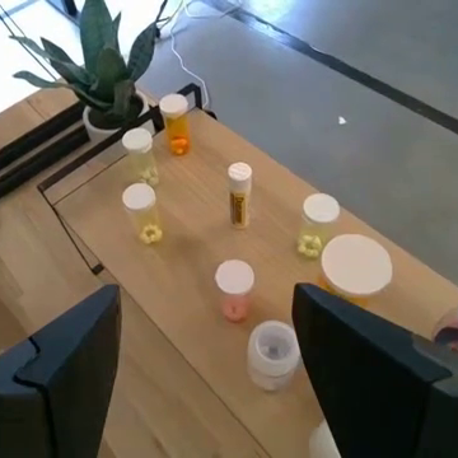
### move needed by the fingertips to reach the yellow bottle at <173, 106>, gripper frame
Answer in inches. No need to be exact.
0 inches to the left; 1 inch up; 12 inches forward.

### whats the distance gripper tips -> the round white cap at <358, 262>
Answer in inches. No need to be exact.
8 inches.

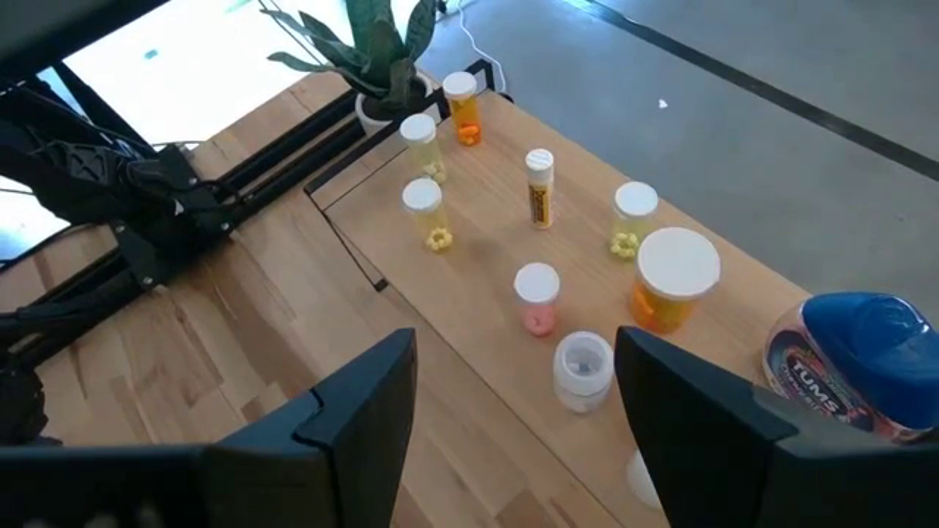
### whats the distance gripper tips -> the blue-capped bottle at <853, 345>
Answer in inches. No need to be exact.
8 inches.

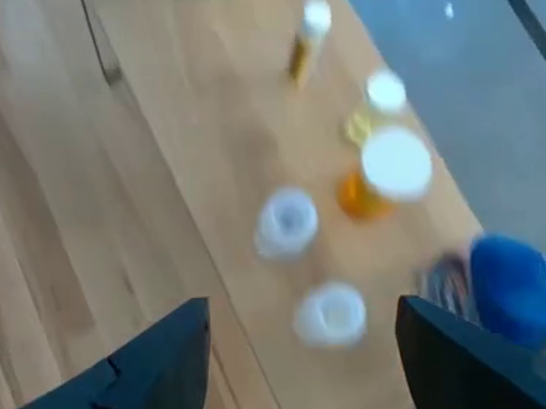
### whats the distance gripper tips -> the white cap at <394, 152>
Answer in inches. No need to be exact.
8 inches.

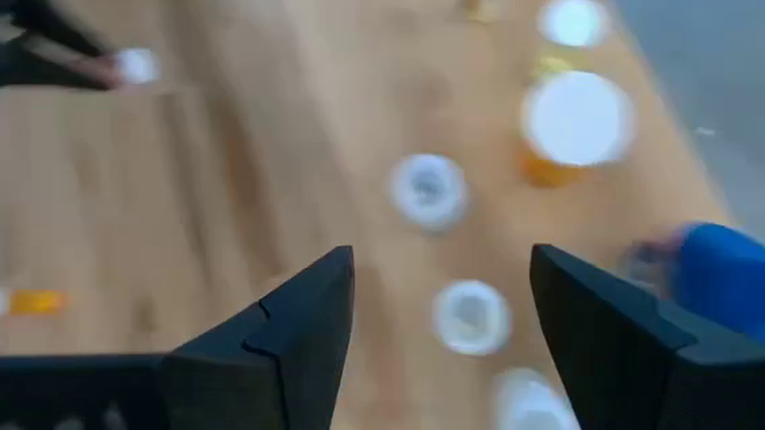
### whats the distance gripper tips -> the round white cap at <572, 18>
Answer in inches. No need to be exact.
6 inches.

